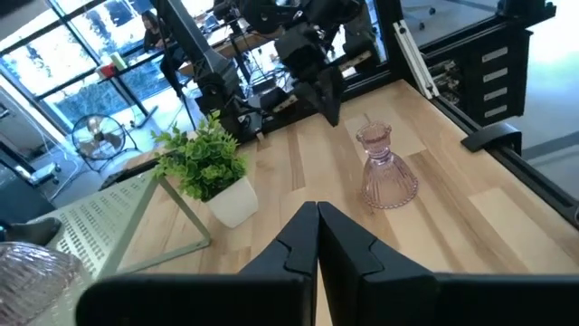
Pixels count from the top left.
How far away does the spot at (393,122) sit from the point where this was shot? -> ~19.4 in.
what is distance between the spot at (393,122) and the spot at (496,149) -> ~6.5 in.
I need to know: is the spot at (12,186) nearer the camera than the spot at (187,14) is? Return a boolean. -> False
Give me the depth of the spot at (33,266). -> ~9.2 in.
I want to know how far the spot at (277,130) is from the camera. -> ~25.3 in.
